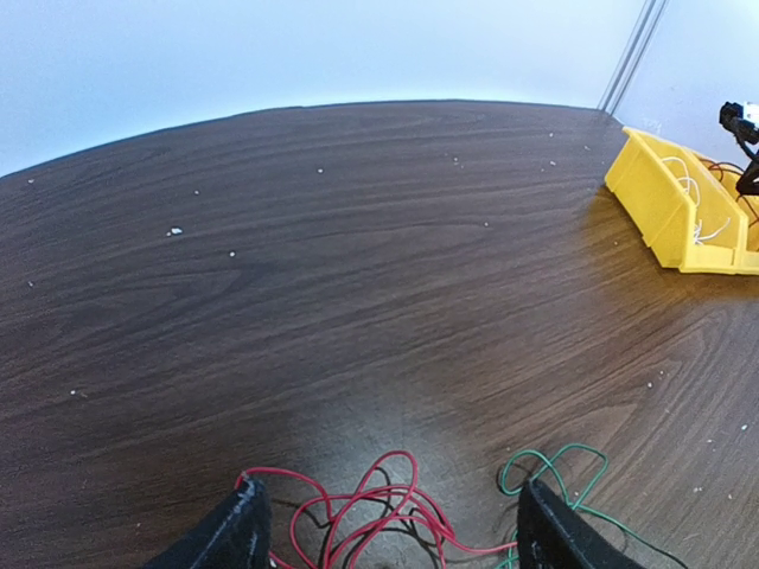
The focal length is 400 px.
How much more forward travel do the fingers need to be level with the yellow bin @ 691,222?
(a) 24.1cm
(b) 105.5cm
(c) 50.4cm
a

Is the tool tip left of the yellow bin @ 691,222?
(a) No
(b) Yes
b

